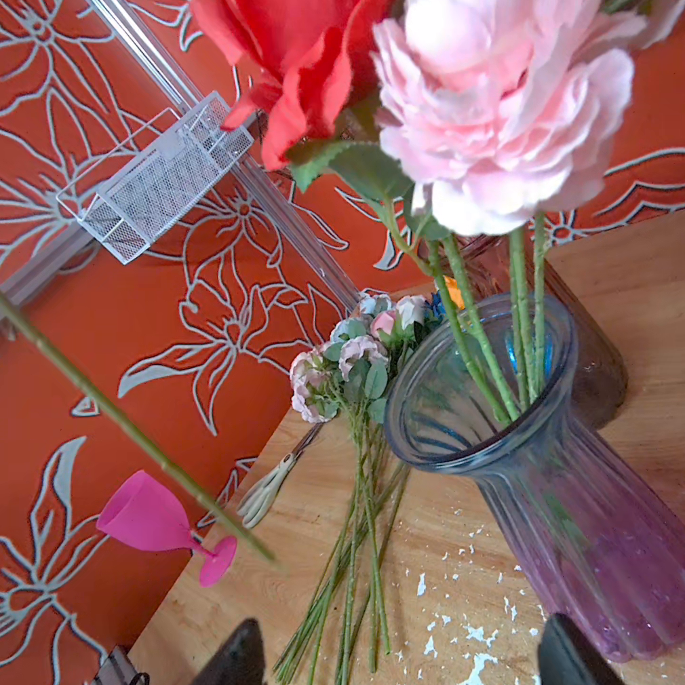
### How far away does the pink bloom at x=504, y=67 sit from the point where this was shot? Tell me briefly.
Roughly 0.110 meters.

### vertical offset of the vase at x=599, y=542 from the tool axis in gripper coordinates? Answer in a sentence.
It's 0.091 meters down.

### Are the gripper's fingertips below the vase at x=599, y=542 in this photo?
Yes.

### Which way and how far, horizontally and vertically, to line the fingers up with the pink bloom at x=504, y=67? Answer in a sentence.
Slide 0.026 meters right and 0.101 meters up.

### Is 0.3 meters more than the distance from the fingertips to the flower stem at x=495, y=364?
yes

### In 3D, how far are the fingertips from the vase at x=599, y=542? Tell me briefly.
Around 0.179 meters to the vase at x=599, y=542.

